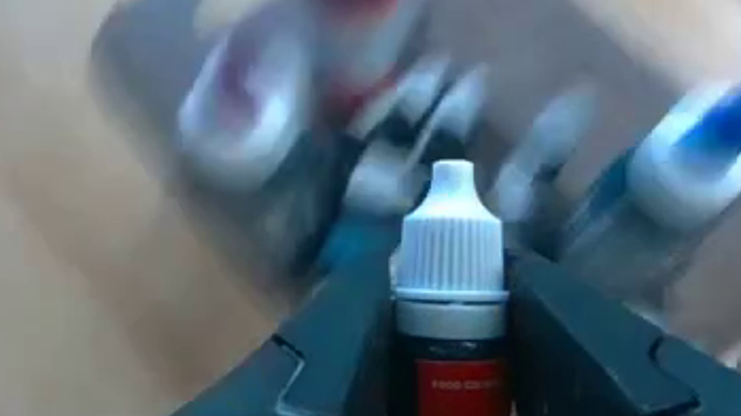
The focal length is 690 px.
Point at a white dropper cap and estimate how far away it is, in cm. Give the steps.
Pixel: (451, 264)
Opposite edges: (402, 232), (502, 232)
Apparent size = 502 - 402 = 100 px
Physical size ≈ 1.4 cm
Depth = focal length * physical size / apparent size = 690 * 1.4 / 100 = 9.7 cm
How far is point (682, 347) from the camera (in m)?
0.073
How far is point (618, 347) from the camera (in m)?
0.073
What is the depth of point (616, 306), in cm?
8.3
